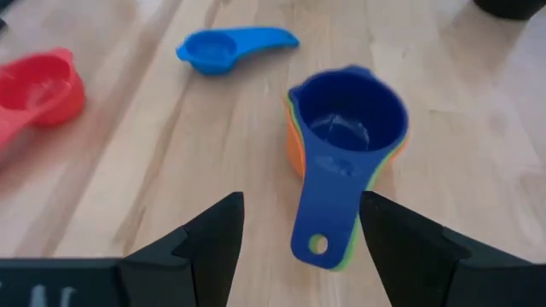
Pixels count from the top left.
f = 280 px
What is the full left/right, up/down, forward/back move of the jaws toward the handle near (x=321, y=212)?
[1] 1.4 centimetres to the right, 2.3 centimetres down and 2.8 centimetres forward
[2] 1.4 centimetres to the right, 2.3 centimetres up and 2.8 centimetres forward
1
